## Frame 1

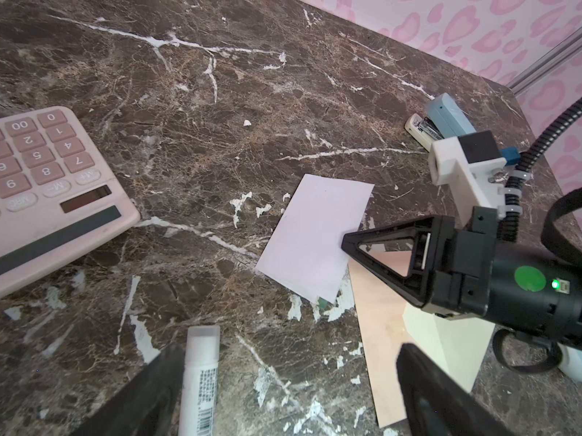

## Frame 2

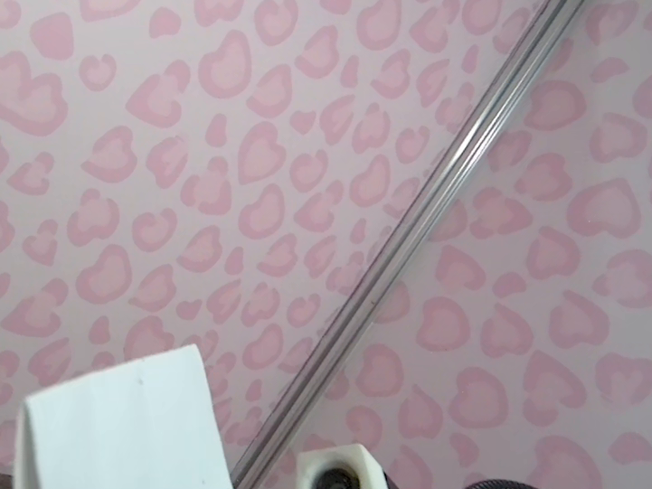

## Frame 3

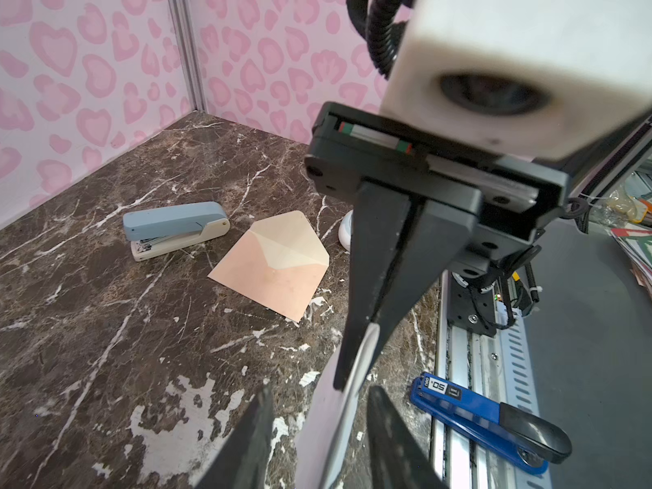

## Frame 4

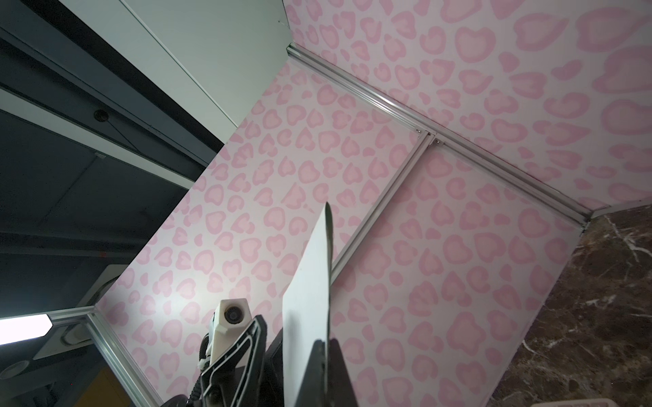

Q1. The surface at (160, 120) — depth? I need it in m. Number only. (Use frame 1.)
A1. 0.264

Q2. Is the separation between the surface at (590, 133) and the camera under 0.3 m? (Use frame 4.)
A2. no

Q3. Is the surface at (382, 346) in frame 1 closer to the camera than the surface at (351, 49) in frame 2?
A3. yes

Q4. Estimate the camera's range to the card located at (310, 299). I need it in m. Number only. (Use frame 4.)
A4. 0.116

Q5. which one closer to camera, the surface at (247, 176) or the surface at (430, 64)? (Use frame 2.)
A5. surface at (247, 176)

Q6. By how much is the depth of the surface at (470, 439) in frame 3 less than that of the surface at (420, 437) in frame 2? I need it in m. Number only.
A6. 0.579

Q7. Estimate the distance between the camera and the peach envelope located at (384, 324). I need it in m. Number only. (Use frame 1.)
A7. 0.276

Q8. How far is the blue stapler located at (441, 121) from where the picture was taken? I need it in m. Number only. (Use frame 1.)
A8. 0.386

